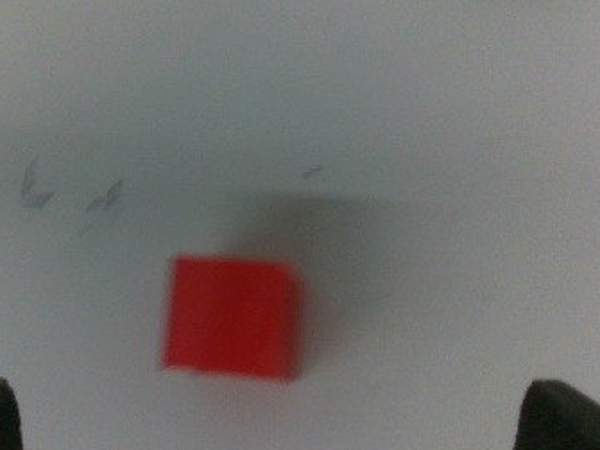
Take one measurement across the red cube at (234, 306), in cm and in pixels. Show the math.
Real size ≈ 4.8 cm
Edge pixels: (228, 375), (239, 259)
Size in pixels = √((239 - 228)² + (375 - 259)²) = 117 px
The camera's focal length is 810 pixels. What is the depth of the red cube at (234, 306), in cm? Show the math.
Distance from the camera = focal length · real size / size in pixels = 810 · 4.8 / 117 = 33.2 cm
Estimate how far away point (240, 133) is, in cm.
41.2
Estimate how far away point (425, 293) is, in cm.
37.0
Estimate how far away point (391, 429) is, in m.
0.36
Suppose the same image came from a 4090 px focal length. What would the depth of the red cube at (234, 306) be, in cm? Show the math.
Distance from the camera = focal length · real size / size in pixels = 4090 · 4.8 / 117 = 167.8 cm
